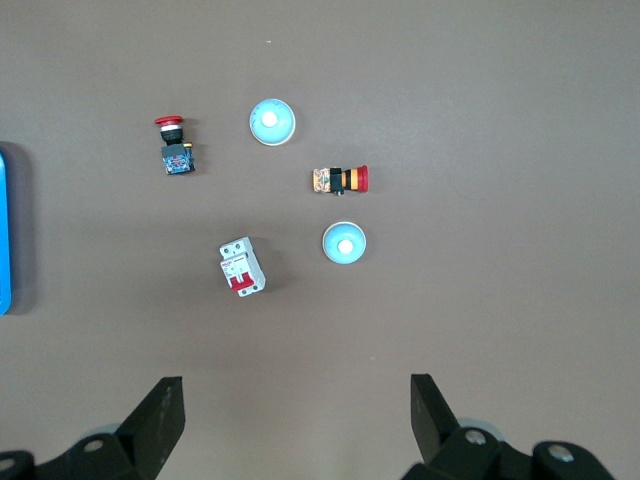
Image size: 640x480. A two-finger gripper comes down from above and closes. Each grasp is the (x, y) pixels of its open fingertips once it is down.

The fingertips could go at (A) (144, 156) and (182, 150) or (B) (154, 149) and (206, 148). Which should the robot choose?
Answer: B

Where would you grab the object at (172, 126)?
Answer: [[159, 149], [200, 142]]

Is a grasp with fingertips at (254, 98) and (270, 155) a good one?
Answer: Yes

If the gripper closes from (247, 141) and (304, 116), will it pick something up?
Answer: Yes

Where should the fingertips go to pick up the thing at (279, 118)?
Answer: [[253, 144], [293, 102]]

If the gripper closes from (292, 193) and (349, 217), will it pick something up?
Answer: No

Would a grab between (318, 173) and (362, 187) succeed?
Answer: No

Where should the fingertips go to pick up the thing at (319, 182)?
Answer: [[339, 161], [341, 200]]

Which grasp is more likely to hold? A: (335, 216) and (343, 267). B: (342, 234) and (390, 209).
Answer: A

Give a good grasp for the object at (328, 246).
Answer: [[317, 248], [370, 233]]

